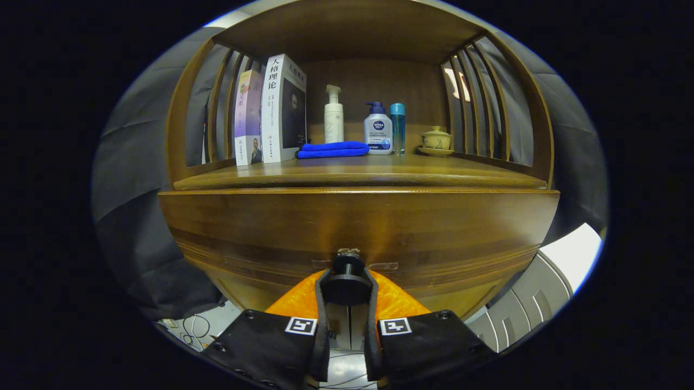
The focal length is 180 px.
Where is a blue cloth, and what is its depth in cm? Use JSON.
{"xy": [338, 149], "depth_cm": 30.8}
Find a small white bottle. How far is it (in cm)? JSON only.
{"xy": [377, 122], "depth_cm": 32.8}
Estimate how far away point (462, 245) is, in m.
0.140
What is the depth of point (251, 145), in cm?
27.4
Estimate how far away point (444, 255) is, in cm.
14.4
